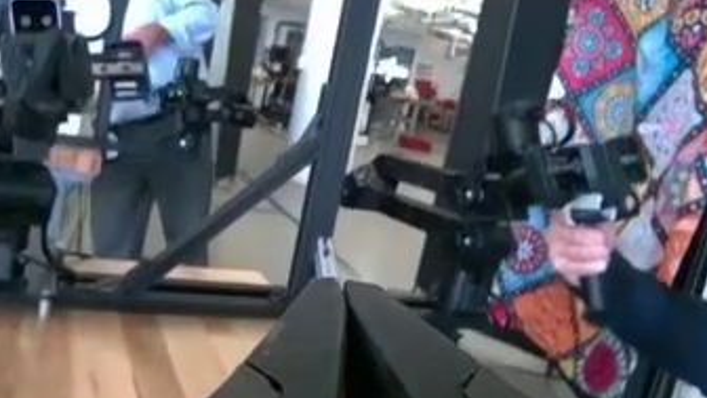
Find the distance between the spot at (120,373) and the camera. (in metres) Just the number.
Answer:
0.631
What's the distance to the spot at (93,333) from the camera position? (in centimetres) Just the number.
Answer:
69.9
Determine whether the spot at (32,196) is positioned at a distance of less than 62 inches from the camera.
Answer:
yes
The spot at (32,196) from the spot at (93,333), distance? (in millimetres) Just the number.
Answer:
161
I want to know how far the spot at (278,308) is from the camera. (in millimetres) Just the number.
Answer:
859
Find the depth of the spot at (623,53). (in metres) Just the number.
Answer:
2.823
